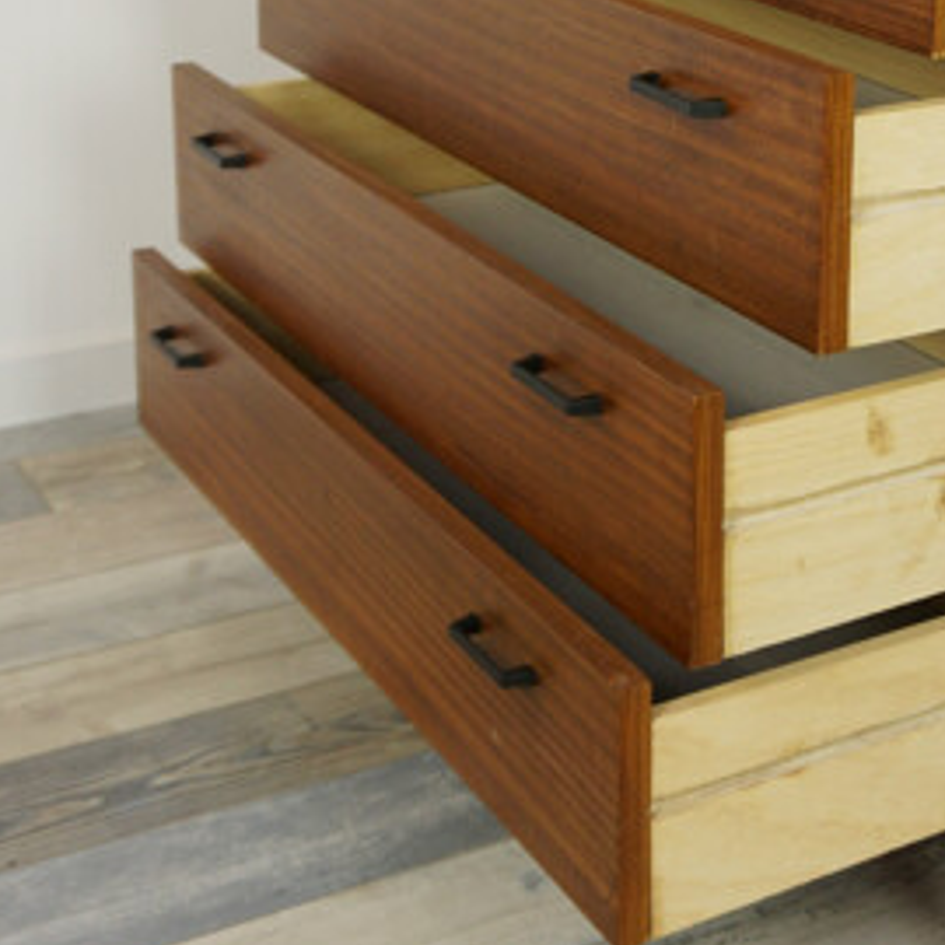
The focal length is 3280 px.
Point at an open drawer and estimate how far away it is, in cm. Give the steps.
Location: (561, 673)
Opposite edges: (141, 407), (932, 834)
Size in the image = sqrt((932 - 141)^2 + (834 - 407)^2) = 899 px
Actual size: about 55.6 cm
Distance = focal length * actual size / size in the image = 3280 * 55.6 / 899 = 202.9 cm
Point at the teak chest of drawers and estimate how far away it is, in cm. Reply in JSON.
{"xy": [873, 281], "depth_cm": 193.1}
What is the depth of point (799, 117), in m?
1.92
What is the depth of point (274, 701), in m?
2.54
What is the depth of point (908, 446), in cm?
198.0
